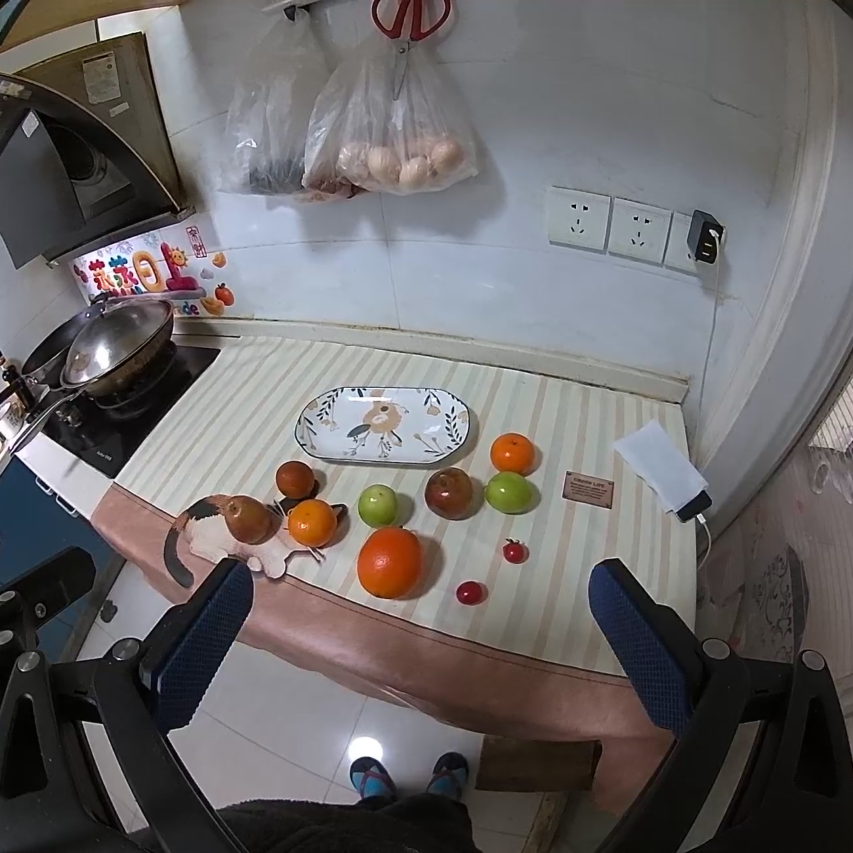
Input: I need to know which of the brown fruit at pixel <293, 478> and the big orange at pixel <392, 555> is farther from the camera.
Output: the brown fruit
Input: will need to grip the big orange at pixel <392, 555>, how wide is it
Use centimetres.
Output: approximately 7.4 centimetres
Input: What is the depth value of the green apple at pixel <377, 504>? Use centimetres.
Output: approximately 49.9 centimetres
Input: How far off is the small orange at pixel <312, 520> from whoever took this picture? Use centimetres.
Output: approximately 49.4 centimetres
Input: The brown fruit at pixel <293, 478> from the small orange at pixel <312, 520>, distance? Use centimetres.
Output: approximately 8.0 centimetres
